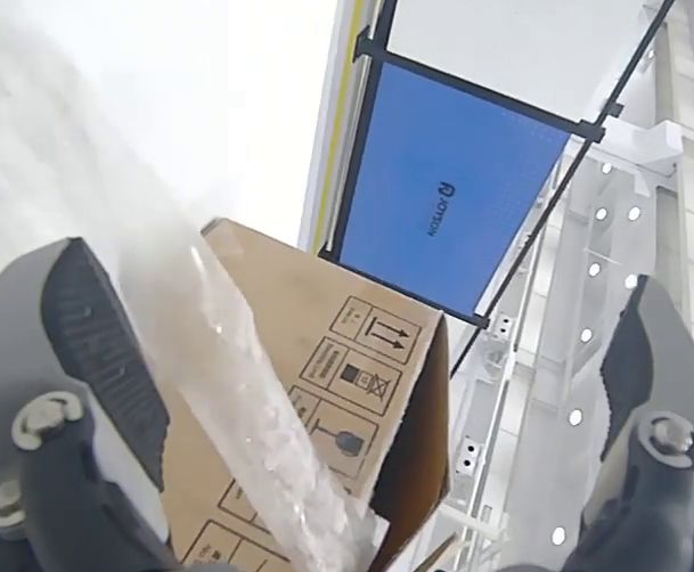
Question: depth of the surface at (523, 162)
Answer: 254.4 cm

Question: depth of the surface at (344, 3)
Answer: 207.2 cm

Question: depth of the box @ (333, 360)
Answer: 30.0 cm

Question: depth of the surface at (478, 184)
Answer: 271.9 cm

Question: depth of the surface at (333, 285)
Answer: 34.0 cm

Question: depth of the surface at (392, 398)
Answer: 28.9 cm

